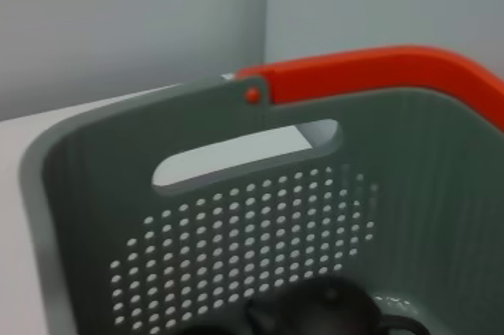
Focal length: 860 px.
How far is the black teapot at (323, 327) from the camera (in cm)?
52.2
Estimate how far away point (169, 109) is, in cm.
44.8
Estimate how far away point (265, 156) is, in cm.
70.2
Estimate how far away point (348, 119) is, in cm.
51.0
